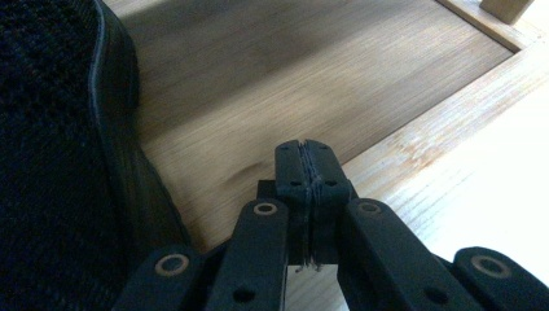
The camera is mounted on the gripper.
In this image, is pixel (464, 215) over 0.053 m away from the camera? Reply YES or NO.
YES
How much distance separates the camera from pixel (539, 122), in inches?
5 in
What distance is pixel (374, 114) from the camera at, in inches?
5 in
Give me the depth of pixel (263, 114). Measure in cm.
14 cm
